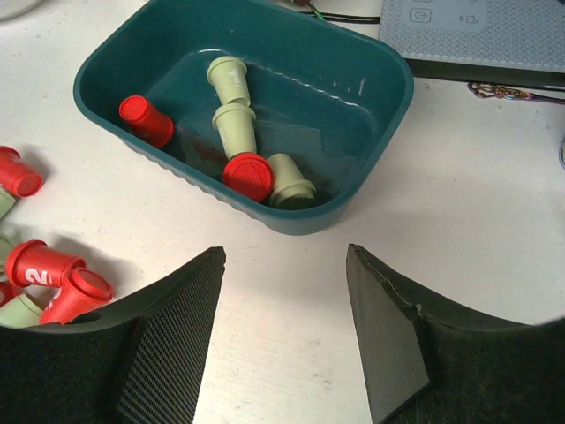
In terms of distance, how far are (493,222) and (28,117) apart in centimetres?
43.9

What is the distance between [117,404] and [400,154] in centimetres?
27.5

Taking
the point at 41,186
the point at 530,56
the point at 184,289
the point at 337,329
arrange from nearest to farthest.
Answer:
the point at 184,289 → the point at 337,329 → the point at 530,56 → the point at 41,186

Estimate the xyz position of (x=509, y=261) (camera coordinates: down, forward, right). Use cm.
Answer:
(3.4, 24.8, 16.2)

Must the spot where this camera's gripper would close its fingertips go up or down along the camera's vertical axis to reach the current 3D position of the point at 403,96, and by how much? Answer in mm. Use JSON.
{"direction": "up", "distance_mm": 97}

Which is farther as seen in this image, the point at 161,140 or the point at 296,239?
the point at 161,140

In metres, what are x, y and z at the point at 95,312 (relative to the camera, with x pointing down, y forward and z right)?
(0.023, 0.081, -0.044)

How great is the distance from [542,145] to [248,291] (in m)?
0.27

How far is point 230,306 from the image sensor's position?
9.92 inches

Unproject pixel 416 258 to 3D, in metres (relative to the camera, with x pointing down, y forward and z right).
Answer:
(0.032, 0.254, 0.096)

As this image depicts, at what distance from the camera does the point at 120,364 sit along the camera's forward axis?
61 mm

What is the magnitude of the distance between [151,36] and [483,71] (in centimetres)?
28.6

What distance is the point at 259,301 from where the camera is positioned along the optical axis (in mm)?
252

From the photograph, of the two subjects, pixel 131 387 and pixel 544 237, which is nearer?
pixel 131 387

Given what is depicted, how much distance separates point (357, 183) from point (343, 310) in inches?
3.64

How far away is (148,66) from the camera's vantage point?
12.77 inches

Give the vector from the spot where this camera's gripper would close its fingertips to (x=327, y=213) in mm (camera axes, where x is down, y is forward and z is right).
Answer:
(-18, 59, 31)

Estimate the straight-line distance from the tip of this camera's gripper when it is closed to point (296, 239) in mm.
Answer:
120

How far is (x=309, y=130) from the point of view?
12.00 inches

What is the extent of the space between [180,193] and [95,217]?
0.07m

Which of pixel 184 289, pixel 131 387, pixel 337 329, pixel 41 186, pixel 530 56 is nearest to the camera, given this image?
pixel 131 387

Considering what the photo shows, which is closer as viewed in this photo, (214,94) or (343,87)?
(343,87)

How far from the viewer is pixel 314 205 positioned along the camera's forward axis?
0.901 feet

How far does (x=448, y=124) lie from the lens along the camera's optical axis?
0.30 metres

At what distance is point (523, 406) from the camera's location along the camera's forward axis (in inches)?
1.70

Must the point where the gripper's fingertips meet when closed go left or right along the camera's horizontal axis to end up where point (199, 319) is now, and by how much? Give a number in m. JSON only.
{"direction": "left", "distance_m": 0.022}

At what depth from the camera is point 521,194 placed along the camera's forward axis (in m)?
0.27
